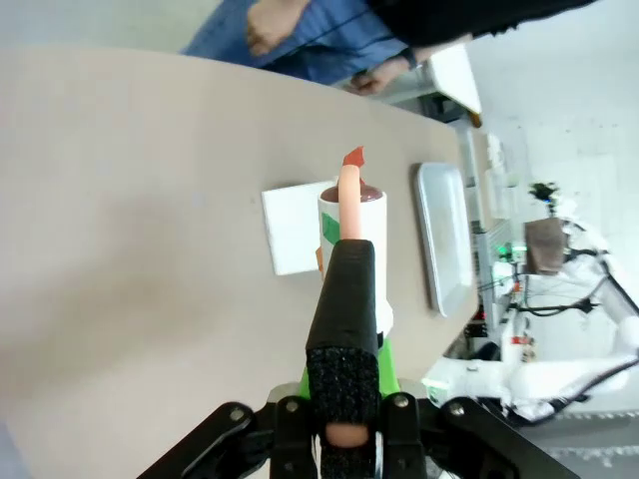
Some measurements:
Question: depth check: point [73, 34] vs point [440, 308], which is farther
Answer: point [73, 34]

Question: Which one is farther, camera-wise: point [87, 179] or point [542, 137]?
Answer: point [542, 137]

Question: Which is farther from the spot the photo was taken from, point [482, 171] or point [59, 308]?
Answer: point [482, 171]

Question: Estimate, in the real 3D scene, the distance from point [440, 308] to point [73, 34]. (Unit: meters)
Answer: 1.408

